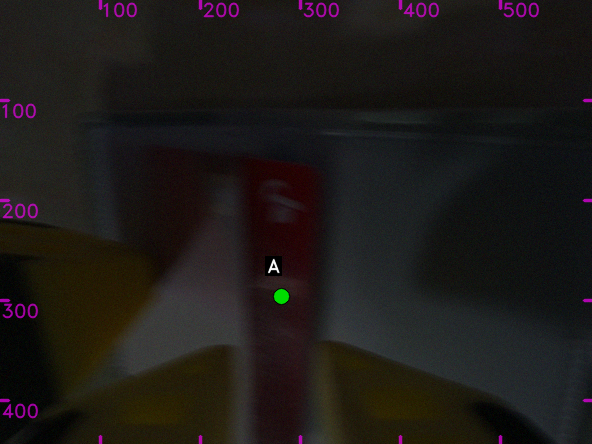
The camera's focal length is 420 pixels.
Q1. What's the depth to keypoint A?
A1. 10.5 centimeters.

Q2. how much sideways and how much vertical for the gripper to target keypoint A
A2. 0.2 centimeters right and 0.6 centimeters up.

